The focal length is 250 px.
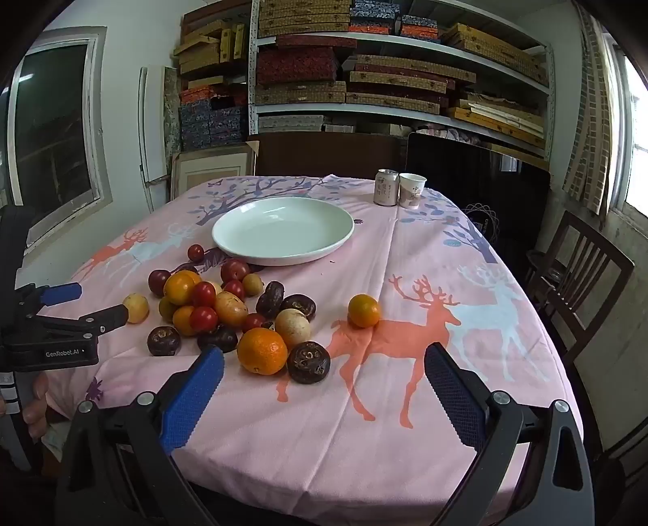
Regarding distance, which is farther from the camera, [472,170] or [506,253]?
[506,253]

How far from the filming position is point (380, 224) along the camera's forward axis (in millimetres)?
521

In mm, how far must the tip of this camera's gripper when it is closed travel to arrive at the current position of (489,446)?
96

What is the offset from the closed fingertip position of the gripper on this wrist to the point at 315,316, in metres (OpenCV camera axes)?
(-0.013, 0.011, 0.163)

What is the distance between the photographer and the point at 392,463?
0.145m

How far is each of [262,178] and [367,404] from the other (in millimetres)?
821

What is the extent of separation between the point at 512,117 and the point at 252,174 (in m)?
1.629

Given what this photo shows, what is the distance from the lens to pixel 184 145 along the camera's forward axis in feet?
4.702

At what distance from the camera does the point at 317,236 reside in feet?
1.479

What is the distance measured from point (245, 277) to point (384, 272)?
0.200 metres

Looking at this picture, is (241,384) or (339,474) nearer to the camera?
(339,474)

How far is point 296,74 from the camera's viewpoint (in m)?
1.002

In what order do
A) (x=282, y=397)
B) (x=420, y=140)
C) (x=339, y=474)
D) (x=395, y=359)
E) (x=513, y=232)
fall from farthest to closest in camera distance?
1. (x=513, y=232)
2. (x=420, y=140)
3. (x=395, y=359)
4. (x=282, y=397)
5. (x=339, y=474)

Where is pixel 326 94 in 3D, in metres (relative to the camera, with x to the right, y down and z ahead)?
(0.002, -1.007, 1.118)

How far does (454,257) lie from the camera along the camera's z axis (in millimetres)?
404

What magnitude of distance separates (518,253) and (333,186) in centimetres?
131.1

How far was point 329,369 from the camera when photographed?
0.747 feet

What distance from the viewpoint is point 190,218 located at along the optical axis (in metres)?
0.541

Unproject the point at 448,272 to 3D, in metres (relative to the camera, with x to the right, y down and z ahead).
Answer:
(0.199, -0.006, 0.370)

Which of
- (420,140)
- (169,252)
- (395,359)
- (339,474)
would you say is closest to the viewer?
(339,474)

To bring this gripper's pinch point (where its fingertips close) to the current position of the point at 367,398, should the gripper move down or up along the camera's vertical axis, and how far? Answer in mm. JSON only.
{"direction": "down", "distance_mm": 72}

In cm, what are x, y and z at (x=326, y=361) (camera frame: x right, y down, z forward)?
(0.0, 8.0, 22.2)

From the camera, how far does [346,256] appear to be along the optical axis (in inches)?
16.18

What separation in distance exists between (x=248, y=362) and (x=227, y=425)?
0.201ft

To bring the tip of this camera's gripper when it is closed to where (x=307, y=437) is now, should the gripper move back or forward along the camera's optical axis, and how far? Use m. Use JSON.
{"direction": "forward", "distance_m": 0.037}

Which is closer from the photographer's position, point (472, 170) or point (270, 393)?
point (270, 393)

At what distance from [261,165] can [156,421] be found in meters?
1.539
